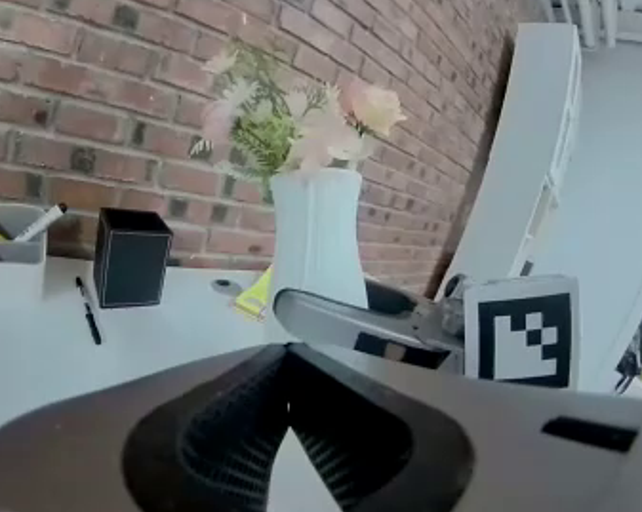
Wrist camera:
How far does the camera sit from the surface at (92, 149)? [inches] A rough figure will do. 13
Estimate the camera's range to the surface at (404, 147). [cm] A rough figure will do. 80
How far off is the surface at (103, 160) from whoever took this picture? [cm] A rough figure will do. 36
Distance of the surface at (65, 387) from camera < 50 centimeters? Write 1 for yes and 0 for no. 1
